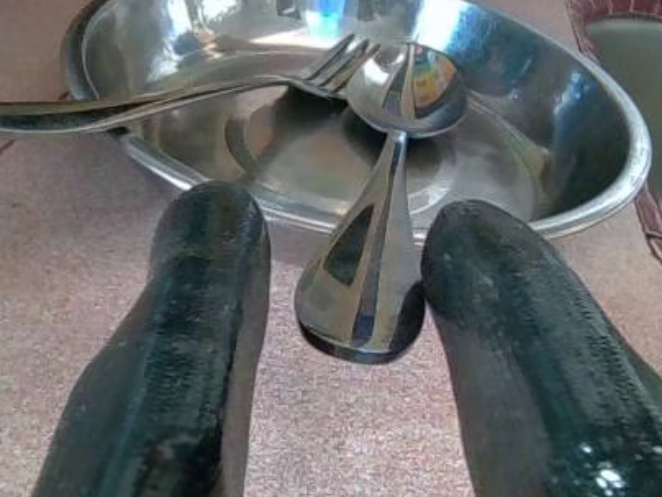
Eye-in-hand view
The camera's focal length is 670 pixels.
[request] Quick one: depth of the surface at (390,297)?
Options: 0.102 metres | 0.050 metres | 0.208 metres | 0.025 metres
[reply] 0.102 metres
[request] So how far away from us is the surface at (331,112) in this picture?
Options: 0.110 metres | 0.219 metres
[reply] 0.219 metres
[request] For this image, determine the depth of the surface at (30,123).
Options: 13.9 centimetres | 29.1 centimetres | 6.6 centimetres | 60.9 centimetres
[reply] 13.9 centimetres
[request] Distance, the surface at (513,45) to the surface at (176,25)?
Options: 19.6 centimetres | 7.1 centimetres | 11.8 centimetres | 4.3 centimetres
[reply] 11.8 centimetres
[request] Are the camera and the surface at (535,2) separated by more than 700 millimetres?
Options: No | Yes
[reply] No
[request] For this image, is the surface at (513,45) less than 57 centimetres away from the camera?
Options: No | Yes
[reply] Yes
